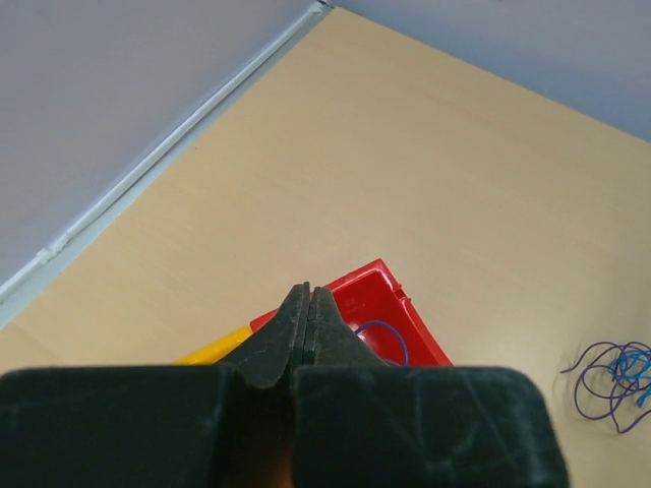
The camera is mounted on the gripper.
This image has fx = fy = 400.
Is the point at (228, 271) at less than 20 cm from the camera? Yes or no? no
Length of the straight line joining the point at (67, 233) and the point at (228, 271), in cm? about 17.9 cm
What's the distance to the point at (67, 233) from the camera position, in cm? about 41.7 cm
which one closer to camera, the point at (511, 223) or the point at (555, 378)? the point at (555, 378)
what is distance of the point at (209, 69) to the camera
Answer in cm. about 49.0 cm
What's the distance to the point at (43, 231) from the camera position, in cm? about 39.7 cm
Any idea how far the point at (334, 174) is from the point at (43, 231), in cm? about 31.0 cm
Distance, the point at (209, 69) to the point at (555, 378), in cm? about 51.6 cm
